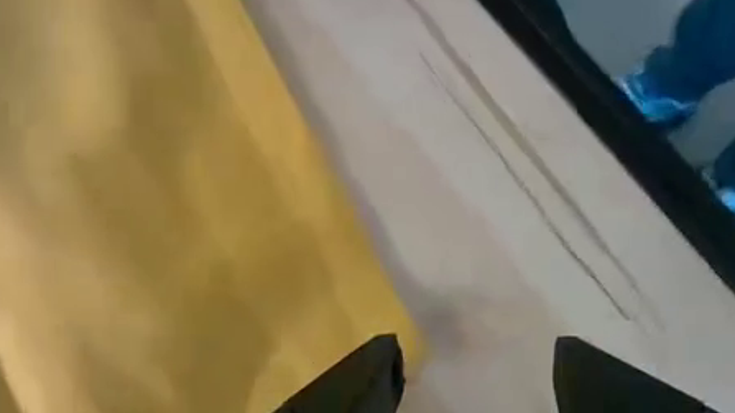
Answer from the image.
**Question:** Is the yellow napkin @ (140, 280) still farther away than 1.3 inches along the line the tool tip is pointing? (yes/no)
**Answer:** yes

**Question:** does the gripper need to shift right to line up with the yellow napkin
(yes/no)
**Answer:** no

